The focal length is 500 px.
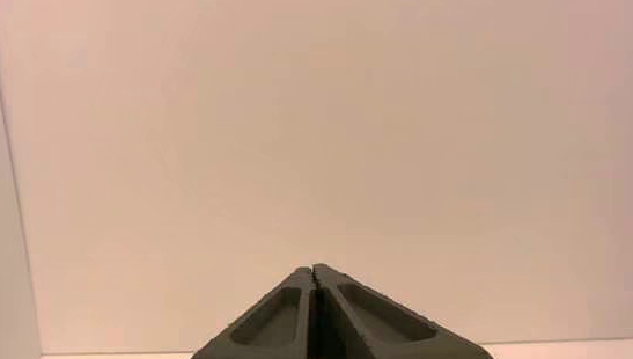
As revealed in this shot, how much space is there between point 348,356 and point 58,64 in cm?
53.4

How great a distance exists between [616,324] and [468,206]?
31.3 centimetres

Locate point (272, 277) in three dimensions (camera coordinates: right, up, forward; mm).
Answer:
(-57, -125, 634)

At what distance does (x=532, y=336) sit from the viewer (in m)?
0.722

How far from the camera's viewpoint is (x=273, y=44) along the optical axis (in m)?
0.537

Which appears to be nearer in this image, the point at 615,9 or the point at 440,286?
the point at 615,9

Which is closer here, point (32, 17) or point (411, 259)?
point (32, 17)

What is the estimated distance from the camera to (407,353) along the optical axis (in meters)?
0.083

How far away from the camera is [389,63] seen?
0.559 metres

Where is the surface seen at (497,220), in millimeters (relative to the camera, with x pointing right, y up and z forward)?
(226, -53, 647)

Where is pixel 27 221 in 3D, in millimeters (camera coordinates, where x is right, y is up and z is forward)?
(-347, -50, 574)

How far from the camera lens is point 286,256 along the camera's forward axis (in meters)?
0.626

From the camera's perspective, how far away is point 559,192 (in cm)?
64.5

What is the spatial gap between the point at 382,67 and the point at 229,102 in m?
0.171

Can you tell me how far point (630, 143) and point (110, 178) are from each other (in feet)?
2.043

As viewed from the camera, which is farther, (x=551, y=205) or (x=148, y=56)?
(x=551, y=205)

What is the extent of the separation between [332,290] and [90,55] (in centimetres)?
50.1

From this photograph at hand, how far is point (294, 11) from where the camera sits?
0.529m

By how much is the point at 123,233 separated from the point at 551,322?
59.3 cm

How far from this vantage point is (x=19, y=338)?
0.574 meters

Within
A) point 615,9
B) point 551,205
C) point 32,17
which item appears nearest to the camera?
point 32,17

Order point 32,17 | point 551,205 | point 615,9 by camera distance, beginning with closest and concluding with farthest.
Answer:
point 32,17
point 615,9
point 551,205

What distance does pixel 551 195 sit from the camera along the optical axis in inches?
25.36
